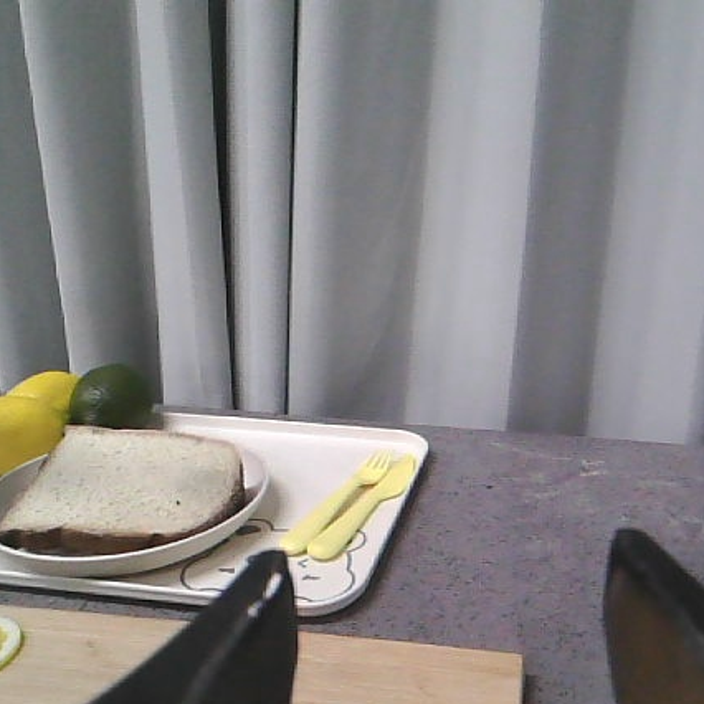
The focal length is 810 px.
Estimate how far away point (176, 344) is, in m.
0.810
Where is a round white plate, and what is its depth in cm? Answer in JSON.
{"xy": [0, 496], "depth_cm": 58.2}
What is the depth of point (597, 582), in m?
0.540
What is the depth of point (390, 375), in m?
0.835
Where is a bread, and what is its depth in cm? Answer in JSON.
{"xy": [118, 491], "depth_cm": 55.3}
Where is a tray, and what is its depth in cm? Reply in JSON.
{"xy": [308, 458], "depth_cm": 70.4}
